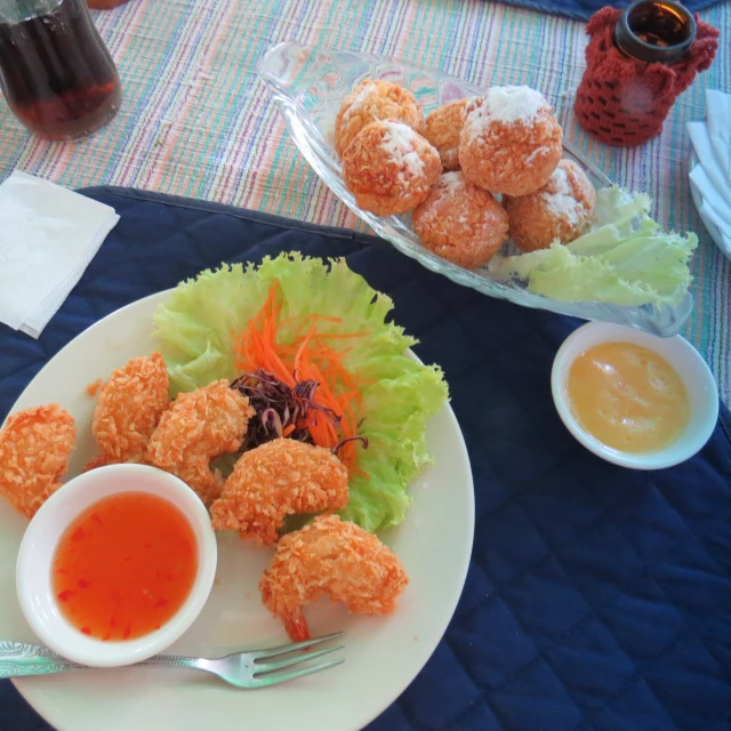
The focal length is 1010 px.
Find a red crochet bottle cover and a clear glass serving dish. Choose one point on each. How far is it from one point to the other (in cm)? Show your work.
Red crochet bottle cover: pixel (633, 83), depth ≈ 52.1 cm
Clear glass serving dish: pixel (315, 125), depth ≈ 53.2 cm
Offset in the image plane ≈ 16.5 cm
Depth offset = 53.2 - 52.1 = 1.1 cm
Total distance = sqrt(offset in the image plane^2 + depth offset^2) = sqrt(16.5^2 + 1.1^2) = 16.5 cm
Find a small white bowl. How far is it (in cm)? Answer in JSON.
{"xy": [50, 538], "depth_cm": 41.4}
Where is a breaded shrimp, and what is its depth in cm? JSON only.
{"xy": [330, 572], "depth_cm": 41.1}
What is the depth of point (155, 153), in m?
0.567
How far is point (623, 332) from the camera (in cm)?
48.8
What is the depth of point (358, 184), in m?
0.479
